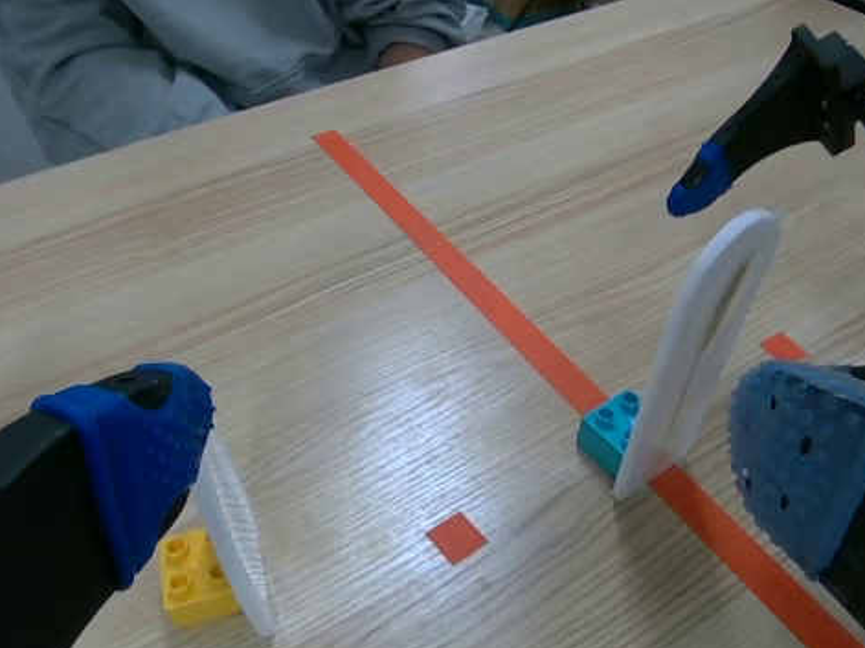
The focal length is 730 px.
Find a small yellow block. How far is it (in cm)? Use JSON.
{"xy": [197, 593], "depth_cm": 28.3}
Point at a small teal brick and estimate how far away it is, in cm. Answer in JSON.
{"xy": [605, 428], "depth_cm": 33.5}
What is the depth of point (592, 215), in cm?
47.2
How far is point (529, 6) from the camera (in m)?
1.956
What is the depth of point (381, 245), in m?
0.451
